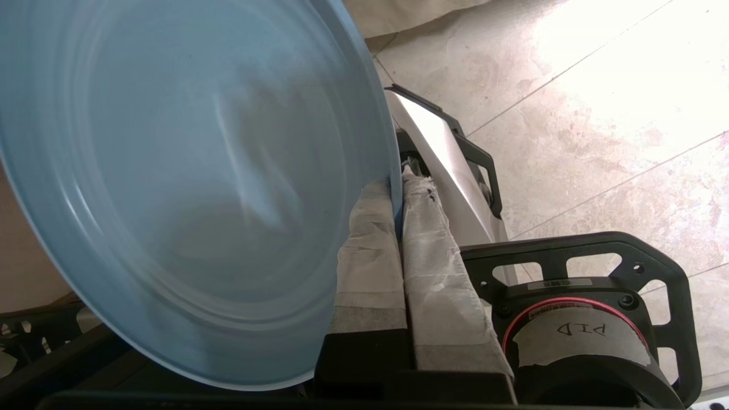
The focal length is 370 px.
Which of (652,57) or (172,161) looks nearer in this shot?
(172,161)

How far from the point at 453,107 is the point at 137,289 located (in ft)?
3.085

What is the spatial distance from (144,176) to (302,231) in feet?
0.296

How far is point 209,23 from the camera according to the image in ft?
0.506

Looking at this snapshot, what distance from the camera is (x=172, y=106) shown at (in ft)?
0.584

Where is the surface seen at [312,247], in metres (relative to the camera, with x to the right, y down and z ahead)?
(-0.026, 0.020, 0.177)

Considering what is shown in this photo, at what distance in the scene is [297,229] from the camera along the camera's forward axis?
0.180 m

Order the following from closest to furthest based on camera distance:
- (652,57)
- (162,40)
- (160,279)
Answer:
(162,40) < (160,279) < (652,57)

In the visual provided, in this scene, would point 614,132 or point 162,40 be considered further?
point 614,132

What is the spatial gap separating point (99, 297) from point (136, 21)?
0.134m

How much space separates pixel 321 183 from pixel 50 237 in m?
0.138

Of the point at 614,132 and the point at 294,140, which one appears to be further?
the point at 614,132

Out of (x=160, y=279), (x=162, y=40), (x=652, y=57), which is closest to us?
(x=162, y=40)

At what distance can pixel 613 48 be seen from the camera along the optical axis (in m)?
0.855

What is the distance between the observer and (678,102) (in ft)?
2.816

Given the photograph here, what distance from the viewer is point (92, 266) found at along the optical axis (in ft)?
0.616

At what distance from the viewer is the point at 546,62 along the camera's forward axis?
905 mm

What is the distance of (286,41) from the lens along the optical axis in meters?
0.145

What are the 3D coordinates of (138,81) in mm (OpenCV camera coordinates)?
(-107, -59, 171)

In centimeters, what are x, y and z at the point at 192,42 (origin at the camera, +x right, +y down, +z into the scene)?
(-7.6, -7.2, 16.1)

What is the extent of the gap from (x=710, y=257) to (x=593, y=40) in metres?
0.660

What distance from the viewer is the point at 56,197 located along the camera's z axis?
181 mm

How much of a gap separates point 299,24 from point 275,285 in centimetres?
12.2
